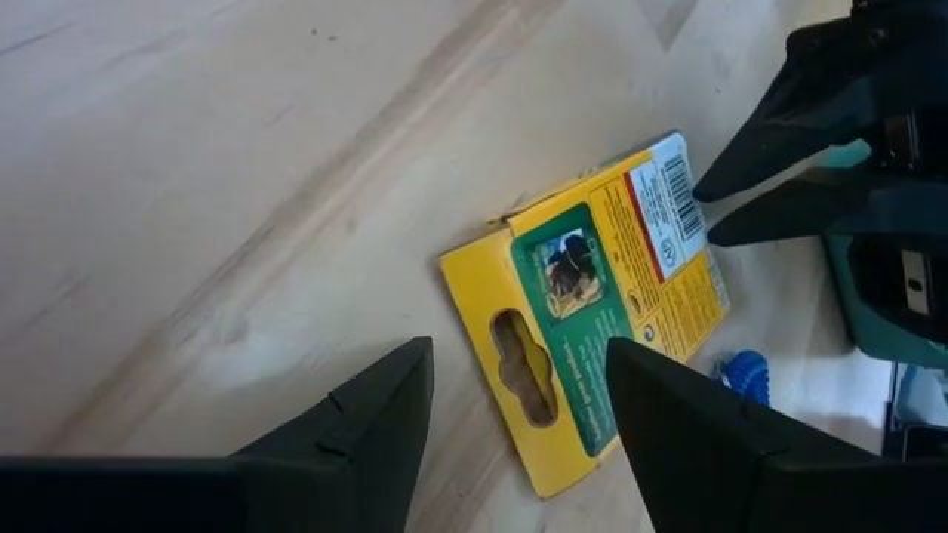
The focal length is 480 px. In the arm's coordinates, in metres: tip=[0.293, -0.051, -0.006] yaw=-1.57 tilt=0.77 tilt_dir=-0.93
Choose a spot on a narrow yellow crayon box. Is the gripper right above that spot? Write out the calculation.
Narrow yellow crayon box: pixel (590, 268)
Going straight down, the gripper lands at: (505, 353)
Error right in the picture ~ 0.025 m
Error up in the picture ~ 0.021 m
Picture right, in the arm's axes = (cos(yaw), sin(yaw)) = (cos(-1.57), sin(-1.57)) = (0.001, -1.000)
Picture up, in the arm's axes = (-sin(yaw), cos(yaw)) = (1.000, 0.001)
Move = error right * picture right + error up * picture up = 0.025 * (0.001, -1.000) + 0.021 * (1.000, 0.001) = (0.021, -0.025) m
Goal = tip + move = (0.293, -0.051) + (0.021, -0.025) = (0.314, -0.076) m
Distance to move = sqrt(0.021**2 + (-0.025)**2) = 0.033 m
Lined up (within 0.02 m)? 0.033 >= 0.02, so no
